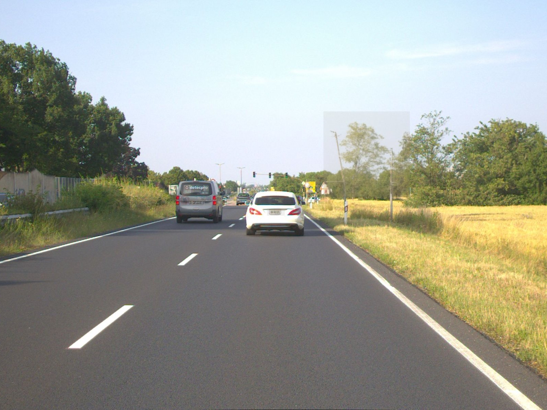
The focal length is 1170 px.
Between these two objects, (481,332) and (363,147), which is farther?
(363,147)

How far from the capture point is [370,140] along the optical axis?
6110cm

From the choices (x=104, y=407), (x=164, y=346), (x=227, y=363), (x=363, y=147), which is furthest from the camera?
(x=363, y=147)

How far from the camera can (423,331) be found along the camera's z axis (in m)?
12.7

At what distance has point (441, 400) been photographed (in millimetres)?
8489

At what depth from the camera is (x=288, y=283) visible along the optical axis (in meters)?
18.9

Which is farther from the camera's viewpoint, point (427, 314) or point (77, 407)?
point (427, 314)

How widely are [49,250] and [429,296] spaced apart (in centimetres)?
1310

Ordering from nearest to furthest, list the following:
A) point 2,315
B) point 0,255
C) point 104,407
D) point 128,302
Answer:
point 104,407, point 2,315, point 128,302, point 0,255

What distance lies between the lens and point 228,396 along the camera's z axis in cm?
867

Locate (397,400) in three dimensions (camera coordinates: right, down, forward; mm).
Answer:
(897, 1409, 8474)

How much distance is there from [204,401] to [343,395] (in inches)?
40.9

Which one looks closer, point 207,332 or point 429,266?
point 207,332

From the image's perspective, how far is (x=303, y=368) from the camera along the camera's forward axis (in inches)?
389

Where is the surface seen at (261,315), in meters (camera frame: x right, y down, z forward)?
(-0.15, 1.31, 13.91)

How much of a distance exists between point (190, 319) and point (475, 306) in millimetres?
3534

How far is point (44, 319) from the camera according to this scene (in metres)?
13.6

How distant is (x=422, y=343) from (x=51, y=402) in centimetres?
447

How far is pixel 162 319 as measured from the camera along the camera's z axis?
13.8 metres

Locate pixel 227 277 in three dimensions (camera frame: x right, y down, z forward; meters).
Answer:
(-0.79, 1.23, 20.02)

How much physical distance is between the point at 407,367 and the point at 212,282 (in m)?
9.28

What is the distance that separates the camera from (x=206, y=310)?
14838 mm

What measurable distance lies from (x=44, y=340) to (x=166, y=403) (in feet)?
12.3
